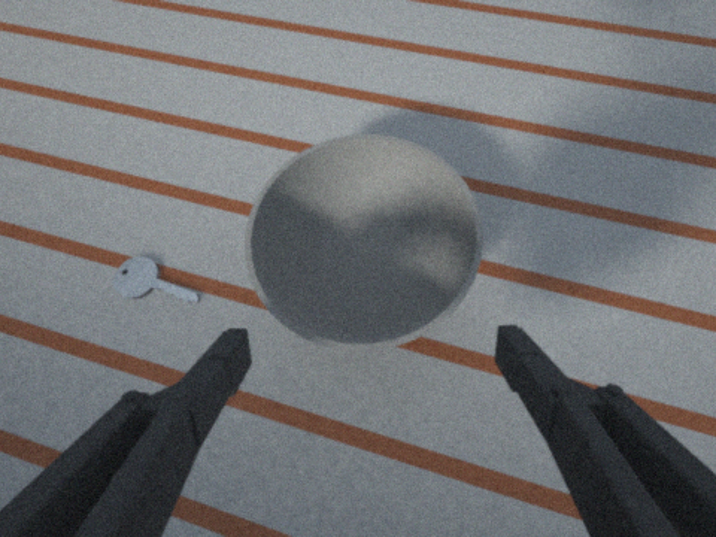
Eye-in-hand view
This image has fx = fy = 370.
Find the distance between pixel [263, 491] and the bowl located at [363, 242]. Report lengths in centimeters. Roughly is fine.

Approximately 14 cm

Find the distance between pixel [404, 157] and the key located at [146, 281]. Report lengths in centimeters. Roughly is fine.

Approximately 17 cm

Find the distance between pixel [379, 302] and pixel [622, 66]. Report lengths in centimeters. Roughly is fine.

Approximately 25 cm

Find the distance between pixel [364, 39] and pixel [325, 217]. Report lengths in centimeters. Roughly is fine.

Approximately 16 cm

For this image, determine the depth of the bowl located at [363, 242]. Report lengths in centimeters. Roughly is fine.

Approximately 22 cm

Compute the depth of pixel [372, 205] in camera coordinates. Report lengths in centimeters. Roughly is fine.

Approximately 22 cm

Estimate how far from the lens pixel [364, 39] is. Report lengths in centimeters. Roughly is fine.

Approximately 28 cm

